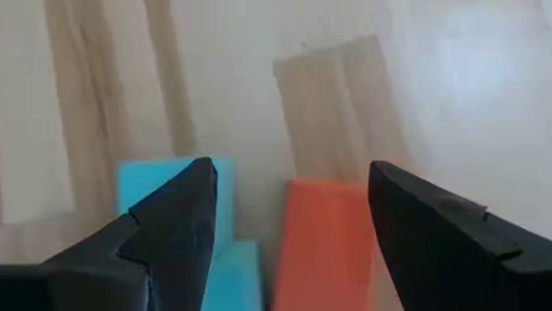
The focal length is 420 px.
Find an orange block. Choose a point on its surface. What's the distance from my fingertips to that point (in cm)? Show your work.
Where the fingertips would meet: at (295, 176), depth ≈ 10.9 cm
Orange block: at (321, 245), depth ≈ 12.5 cm
Forward = object depth − fingertip depth = 12.5 − 10.9 = 1.6 cm
Right of the fingertips ≈ 0.9 cm
Down from the fingertips ≈ 2.4 cm
Distance = √(forward² + right² + down²) = √(1.6² + 0.9² + 2.4²) = 3.0 cm
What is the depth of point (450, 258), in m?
0.067
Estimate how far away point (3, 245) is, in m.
0.169
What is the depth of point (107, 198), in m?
0.161
